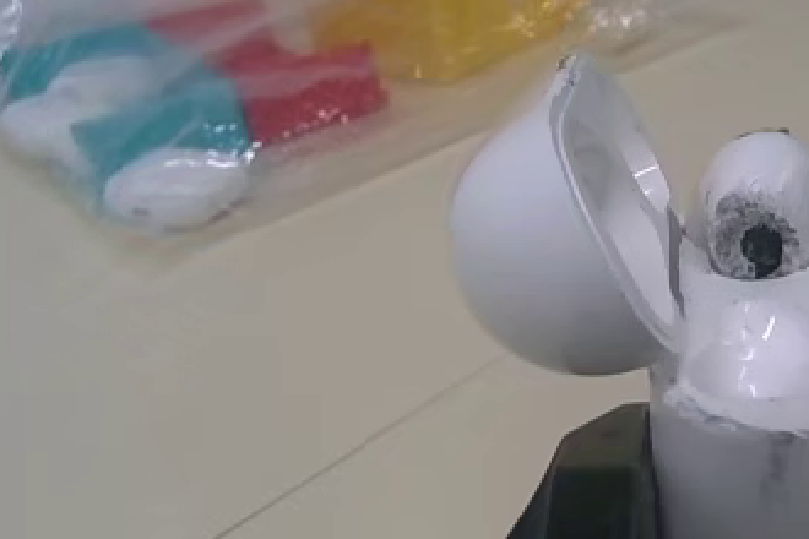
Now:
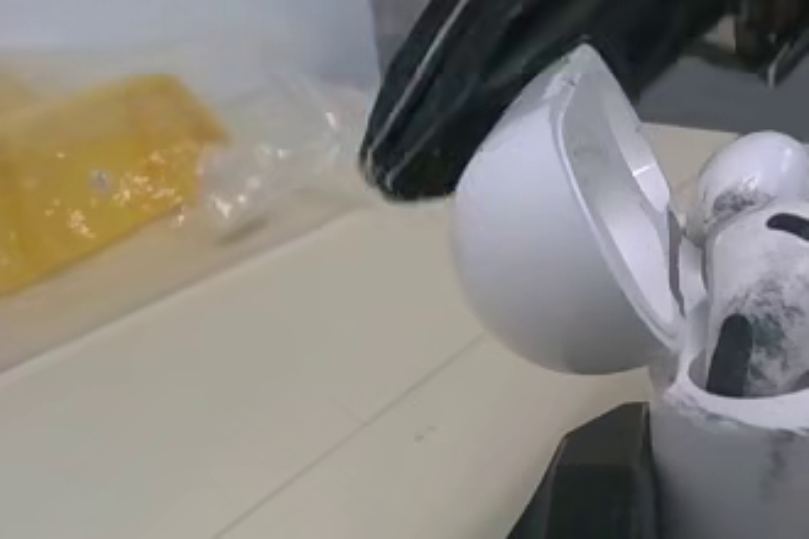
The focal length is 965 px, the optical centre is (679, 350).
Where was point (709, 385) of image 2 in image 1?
moved
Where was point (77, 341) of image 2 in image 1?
hidden
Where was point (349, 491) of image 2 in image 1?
hidden
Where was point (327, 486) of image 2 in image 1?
hidden
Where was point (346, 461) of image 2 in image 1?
hidden
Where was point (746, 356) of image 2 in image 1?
moved
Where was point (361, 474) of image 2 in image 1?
hidden
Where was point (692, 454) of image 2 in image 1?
moved
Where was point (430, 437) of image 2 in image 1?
out of view
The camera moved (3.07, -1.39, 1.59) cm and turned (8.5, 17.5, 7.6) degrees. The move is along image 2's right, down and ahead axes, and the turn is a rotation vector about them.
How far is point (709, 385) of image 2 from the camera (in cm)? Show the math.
Match in image 1: it moved, so can't triangulate
Estimated depth ≈ 7.3 cm
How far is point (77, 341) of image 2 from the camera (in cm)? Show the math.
Match in image 1: hidden, so can't triangulate
Estimated depth ≈ 41.2 cm
